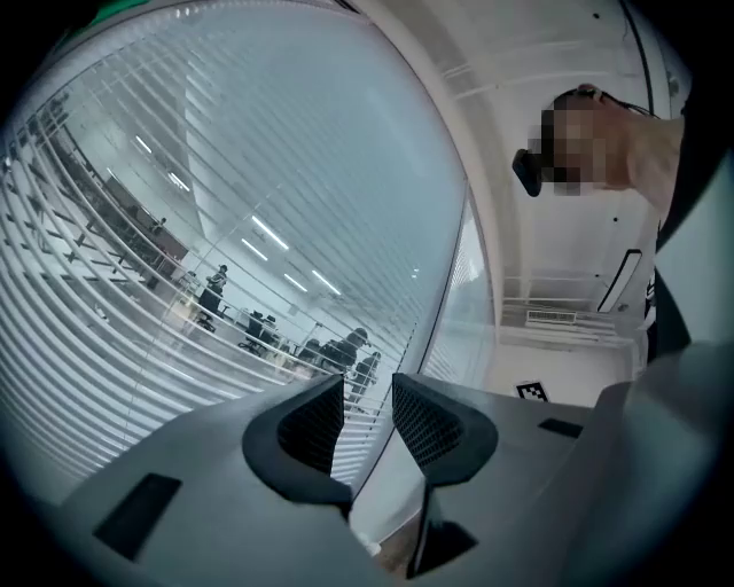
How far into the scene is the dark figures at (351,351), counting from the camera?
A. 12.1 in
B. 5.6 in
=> A
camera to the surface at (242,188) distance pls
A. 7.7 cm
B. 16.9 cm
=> B
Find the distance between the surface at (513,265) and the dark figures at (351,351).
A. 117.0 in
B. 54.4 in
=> A
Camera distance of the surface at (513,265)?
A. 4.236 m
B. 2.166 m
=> B
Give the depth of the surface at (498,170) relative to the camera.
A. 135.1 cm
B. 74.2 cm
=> A
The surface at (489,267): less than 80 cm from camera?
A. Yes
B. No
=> B
